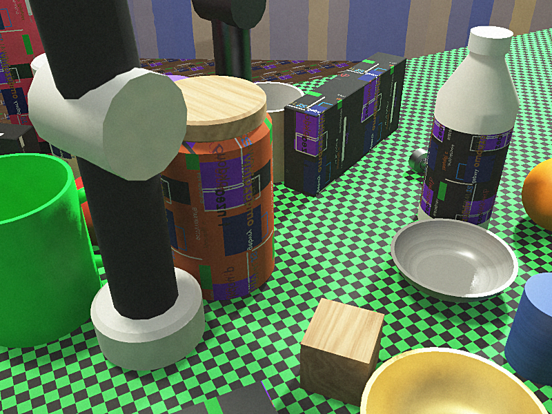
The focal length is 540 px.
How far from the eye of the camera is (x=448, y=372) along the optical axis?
1.105 ft

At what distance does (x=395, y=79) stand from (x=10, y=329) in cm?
44.8

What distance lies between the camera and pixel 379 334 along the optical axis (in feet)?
1.111

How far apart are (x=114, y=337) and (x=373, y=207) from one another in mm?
274

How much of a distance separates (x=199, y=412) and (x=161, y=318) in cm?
7.4

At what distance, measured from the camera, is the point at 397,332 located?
15.29 inches

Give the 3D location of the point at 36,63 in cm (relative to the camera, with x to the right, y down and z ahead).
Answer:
(-20.1, -12.0, 45.7)

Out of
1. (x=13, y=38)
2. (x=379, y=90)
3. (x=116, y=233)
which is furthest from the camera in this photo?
(x=379, y=90)

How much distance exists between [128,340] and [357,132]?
325 mm

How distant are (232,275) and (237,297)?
23 millimetres

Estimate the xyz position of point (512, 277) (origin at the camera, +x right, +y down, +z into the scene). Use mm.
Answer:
(173, 52, 398)

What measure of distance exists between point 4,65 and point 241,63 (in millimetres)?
250

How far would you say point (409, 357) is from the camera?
1.095ft

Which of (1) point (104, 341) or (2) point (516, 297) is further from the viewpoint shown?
(2) point (516, 297)

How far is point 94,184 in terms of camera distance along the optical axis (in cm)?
29.8

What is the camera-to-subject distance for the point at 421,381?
1.105 feet

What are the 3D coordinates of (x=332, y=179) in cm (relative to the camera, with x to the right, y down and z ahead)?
(5.7, -2.8, 55.2)

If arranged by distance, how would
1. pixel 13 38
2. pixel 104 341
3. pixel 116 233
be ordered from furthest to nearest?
pixel 13 38 → pixel 104 341 → pixel 116 233

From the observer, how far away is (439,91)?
438 millimetres

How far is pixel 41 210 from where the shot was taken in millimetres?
338

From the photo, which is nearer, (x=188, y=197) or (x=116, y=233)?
(x=116, y=233)

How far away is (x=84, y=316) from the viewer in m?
0.399
